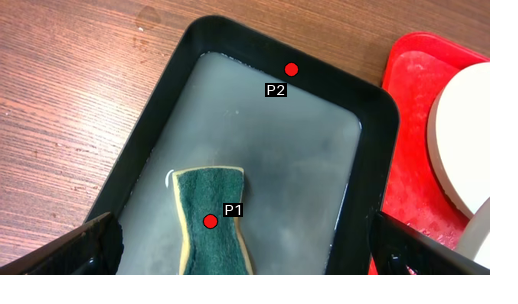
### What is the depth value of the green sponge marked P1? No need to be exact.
about 174 mm

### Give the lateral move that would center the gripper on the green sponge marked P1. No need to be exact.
left: 23 mm

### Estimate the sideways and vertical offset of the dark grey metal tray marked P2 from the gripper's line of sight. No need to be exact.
right: 41 mm / up: 30 mm

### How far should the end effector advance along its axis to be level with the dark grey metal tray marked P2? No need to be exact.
about 154 mm

